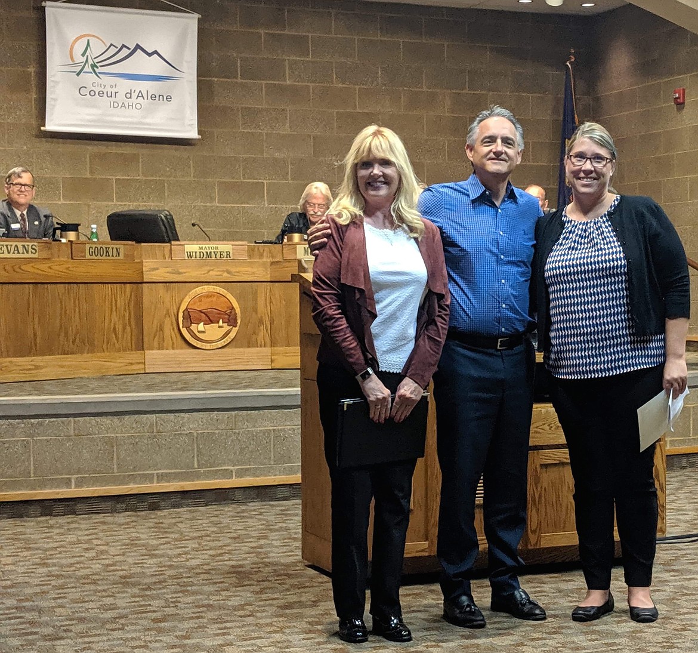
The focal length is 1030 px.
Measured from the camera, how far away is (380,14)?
10.3 m

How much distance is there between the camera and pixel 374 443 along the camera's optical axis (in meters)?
2.73

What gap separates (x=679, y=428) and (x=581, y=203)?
3573mm

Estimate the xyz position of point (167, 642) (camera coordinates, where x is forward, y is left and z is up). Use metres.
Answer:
(2.84, 0.50, -0.87)

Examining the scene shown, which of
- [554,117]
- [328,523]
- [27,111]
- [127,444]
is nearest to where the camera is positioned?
[328,523]

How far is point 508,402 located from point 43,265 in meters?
4.24

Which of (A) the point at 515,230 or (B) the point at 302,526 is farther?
(B) the point at 302,526

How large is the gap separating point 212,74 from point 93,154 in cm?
137

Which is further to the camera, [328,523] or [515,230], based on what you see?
[328,523]

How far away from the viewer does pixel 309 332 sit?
3.56 metres

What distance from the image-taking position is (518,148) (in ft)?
9.92

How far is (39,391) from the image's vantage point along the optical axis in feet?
17.7

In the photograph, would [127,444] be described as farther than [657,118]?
No

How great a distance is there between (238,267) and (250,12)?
3959 mm

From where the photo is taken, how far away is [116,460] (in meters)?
4.90

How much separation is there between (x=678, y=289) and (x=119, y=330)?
4.47 metres

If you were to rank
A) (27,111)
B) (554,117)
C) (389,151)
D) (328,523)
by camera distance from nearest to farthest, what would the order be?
1. (389,151)
2. (328,523)
3. (27,111)
4. (554,117)

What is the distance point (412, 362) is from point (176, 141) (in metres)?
7.43

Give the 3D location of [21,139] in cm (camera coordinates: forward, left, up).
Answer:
(927, 295, 168)

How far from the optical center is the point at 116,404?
193 inches

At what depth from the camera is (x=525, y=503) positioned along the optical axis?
3064 mm

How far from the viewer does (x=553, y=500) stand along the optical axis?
3668 mm

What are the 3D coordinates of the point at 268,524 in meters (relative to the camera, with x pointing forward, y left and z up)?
(4.59, 0.36, -0.89)
